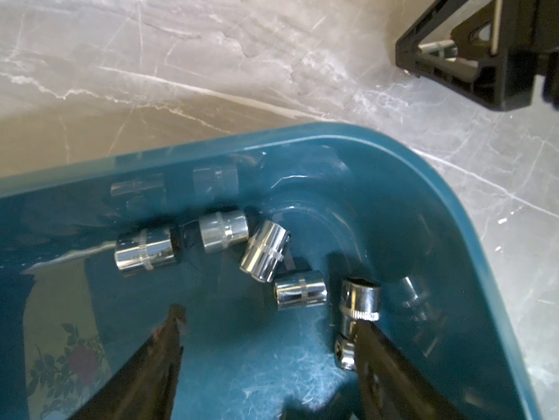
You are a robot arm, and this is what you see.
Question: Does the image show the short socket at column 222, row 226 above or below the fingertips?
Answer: above

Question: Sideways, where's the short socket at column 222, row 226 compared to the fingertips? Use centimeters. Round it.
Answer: 2 to the left

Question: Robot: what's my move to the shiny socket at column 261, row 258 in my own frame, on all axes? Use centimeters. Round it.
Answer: 0 to the left; 1 up; 3 forward

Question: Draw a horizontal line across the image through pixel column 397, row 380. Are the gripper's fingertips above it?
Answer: yes

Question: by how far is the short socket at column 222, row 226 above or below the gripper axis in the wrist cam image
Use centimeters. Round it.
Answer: 2 up

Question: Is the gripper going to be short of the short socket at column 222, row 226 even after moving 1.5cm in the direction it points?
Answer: yes

